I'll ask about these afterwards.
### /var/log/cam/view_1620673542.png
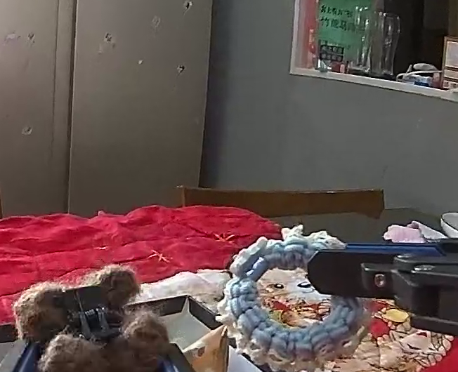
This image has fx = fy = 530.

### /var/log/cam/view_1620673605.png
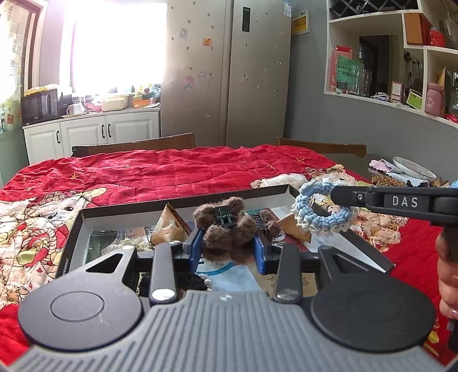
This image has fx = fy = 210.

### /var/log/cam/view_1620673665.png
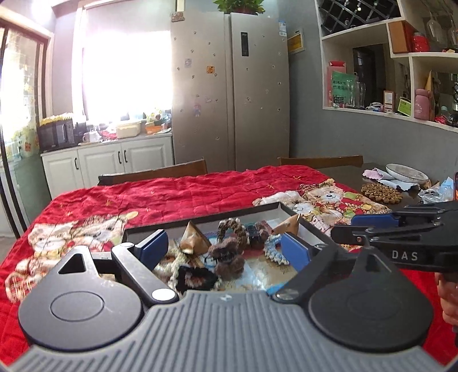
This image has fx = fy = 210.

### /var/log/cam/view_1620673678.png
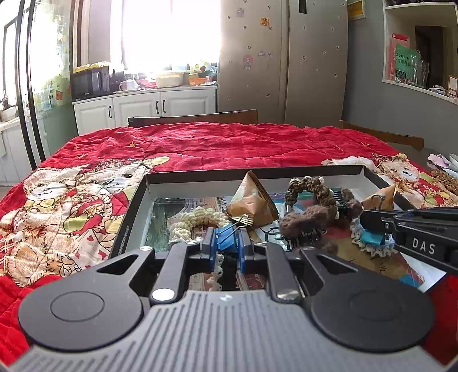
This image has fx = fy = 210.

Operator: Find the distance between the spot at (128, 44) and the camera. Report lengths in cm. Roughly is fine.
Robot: 171 cm
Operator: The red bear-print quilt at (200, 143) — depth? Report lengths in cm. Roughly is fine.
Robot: 44 cm
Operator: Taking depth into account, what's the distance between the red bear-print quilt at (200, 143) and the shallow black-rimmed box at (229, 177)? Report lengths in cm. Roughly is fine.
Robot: 20 cm
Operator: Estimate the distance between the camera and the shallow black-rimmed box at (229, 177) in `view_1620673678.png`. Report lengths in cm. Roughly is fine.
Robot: 26 cm
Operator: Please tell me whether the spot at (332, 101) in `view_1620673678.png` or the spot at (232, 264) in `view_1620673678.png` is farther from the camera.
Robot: the spot at (332, 101) in `view_1620673678.png`
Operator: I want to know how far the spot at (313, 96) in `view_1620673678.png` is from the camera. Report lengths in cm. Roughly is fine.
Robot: 130 cm
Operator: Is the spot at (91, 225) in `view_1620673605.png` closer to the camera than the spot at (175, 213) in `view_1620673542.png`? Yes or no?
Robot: yes
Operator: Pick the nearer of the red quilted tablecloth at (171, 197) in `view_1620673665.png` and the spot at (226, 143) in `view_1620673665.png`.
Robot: the red quilted tablecloth at (171, 197) in `view_1620673665.png`
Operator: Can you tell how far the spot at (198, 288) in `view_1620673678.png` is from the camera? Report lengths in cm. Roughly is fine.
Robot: 15 cm
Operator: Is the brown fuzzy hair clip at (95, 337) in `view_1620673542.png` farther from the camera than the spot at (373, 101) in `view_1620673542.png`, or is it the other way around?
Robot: the spot at (373, 101) in `view_1620673542.png`
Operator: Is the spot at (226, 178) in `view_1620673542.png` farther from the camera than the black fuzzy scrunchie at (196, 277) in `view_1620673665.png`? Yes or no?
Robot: yes
